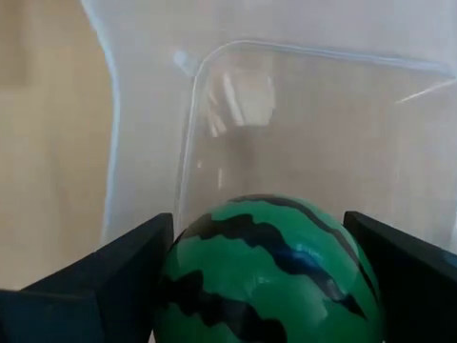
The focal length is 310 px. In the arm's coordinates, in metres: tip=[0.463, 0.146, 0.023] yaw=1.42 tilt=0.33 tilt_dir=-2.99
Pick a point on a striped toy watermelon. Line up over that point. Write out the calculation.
Striped toy watermelon: at (269, 281)
Going straight down, the gripper lands at: (262, 226)
Offset right in the picture ~ 0.001 m
Offset up in the picture ~ -0.002 m
Picture right, in the arm's axes = (cos(yaw), sin(yaw)) = (cos(1.42), sin(1.42)) = (0.150, 0.989)
Picture up, in the arm's axes = (-sin(yaw), cos(yaw)) = (-0.989, 0.150)
Move = offset right * picture right + offset up * picture up = 0.001 * (0.150, 0.989) + (-0.002) * (-0.989, 0.150) = (0.002, 0.001) m
New position = tip + move = (0.463, 0.146) + (0.002, 0.001) = (0.465, 0.147) m
Length of the move = sqrt(0.002**2 + 0.001**2) = 0.002 m
Lined up before moving (within 0.02 m)? 0.002 < 0.02, so yes
